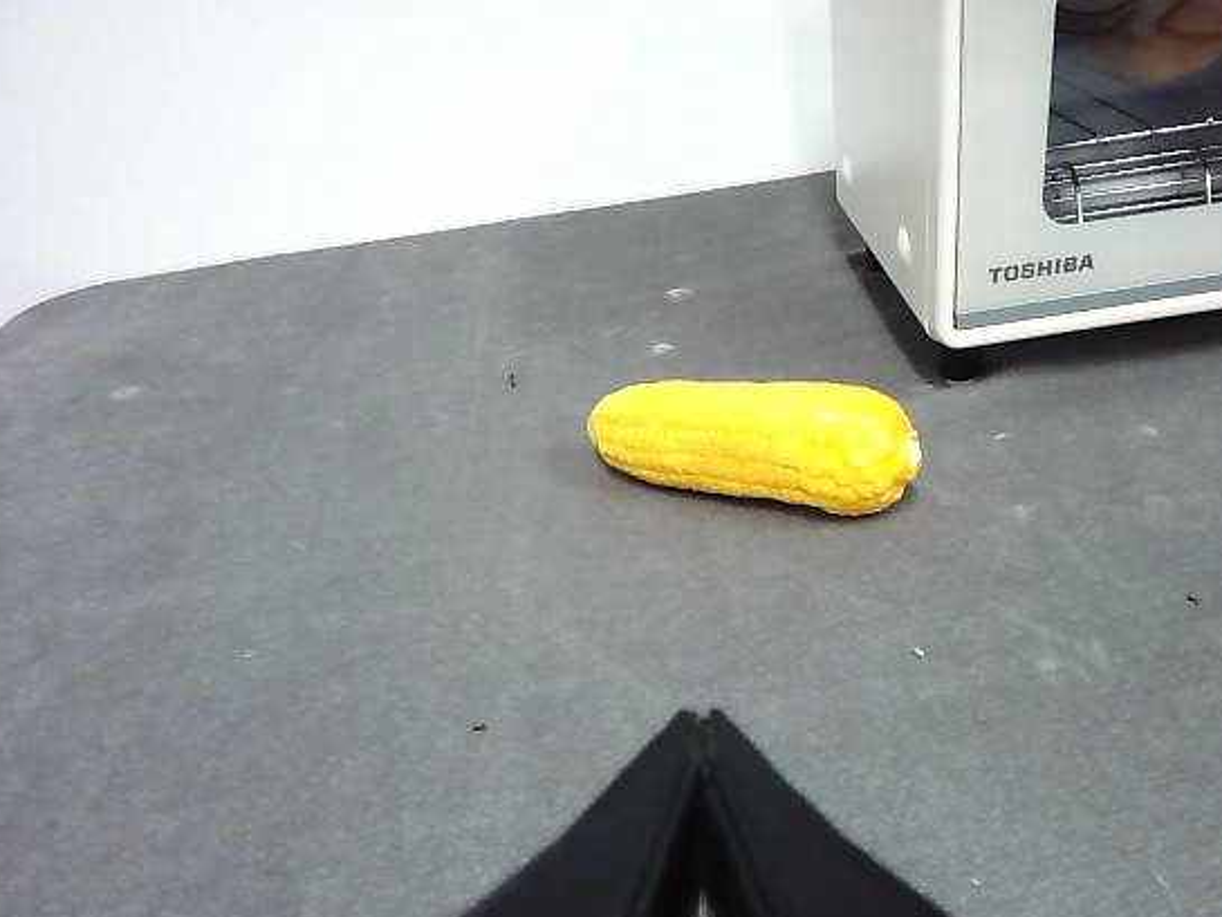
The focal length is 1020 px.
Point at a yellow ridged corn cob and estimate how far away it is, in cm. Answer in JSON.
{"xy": [828, 447], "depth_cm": 34.3}
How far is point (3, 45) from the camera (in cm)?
62.9
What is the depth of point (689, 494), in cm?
38.9
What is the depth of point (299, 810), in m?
0.279
